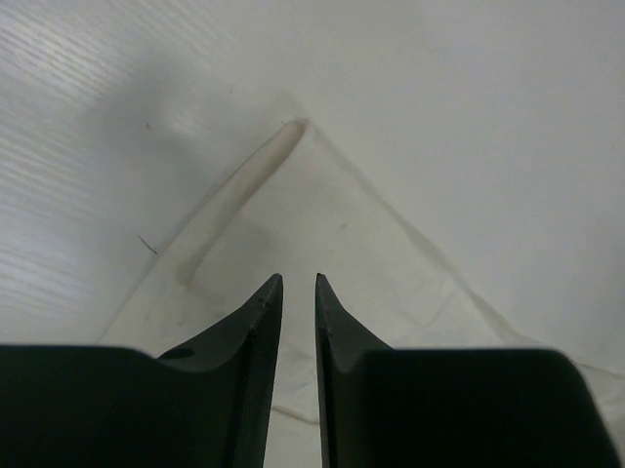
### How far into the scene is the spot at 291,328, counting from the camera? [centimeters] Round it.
24 cm

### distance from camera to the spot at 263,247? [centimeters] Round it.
22 cm

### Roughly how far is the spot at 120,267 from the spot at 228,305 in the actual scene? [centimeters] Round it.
6 cm

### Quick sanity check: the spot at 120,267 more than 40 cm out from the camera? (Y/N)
N

